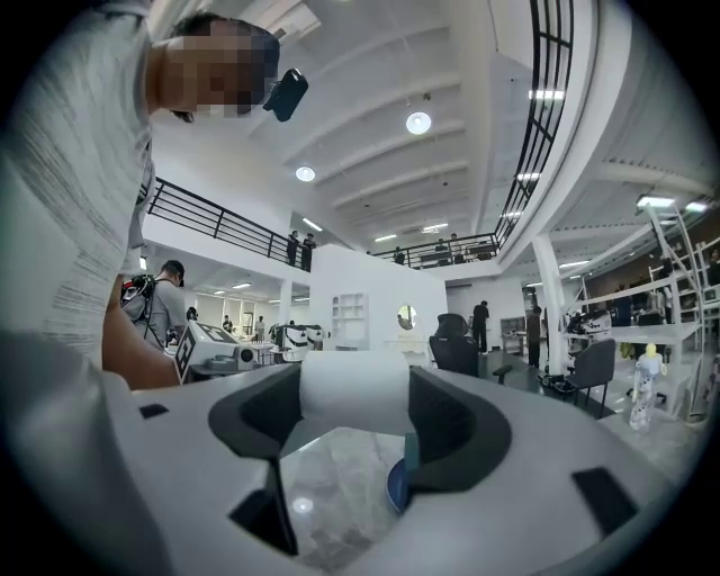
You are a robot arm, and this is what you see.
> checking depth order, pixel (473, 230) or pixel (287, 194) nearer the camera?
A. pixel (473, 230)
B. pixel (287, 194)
B
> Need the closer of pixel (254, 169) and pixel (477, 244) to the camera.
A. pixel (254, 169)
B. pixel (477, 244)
A
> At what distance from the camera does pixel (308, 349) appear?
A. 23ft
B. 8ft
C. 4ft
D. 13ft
D
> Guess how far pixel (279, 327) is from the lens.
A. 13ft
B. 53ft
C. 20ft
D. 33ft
A
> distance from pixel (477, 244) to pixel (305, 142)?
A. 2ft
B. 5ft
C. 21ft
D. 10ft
C
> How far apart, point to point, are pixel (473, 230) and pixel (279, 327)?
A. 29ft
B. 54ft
A
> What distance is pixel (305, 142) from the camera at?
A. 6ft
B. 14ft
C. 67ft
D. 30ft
B
